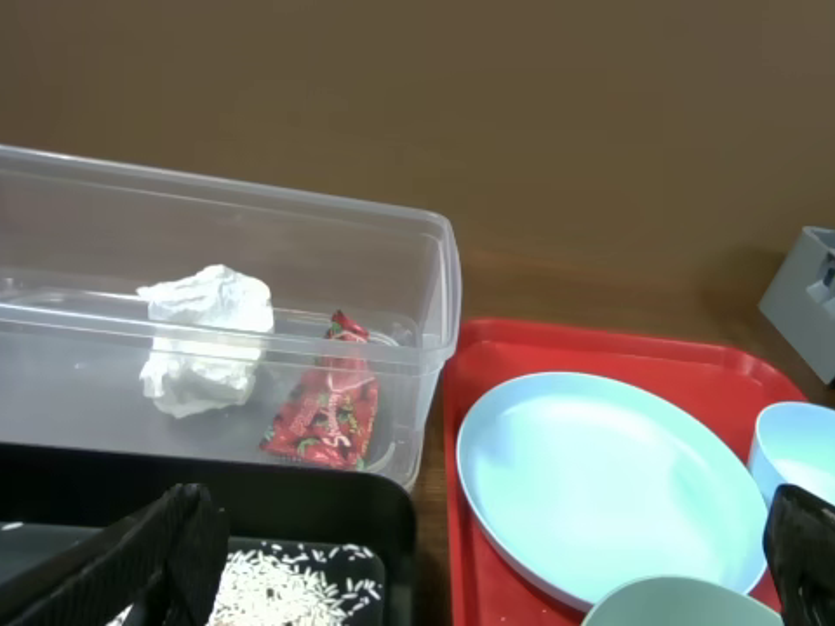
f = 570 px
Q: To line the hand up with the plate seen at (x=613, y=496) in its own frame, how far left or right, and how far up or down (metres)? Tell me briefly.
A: You'd move 0.070 meters to the right and 0.176 meters down.
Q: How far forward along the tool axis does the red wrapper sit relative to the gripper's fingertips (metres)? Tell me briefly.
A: Estimated 0.186 meters.
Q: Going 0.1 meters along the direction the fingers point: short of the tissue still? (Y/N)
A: Y
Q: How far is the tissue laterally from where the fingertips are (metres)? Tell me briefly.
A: For the tissue: 0.167 meters to the left.
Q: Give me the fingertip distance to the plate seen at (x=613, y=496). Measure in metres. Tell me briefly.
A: The fingertips are 0.267 meters from the plate seen at (x=613, y=496).
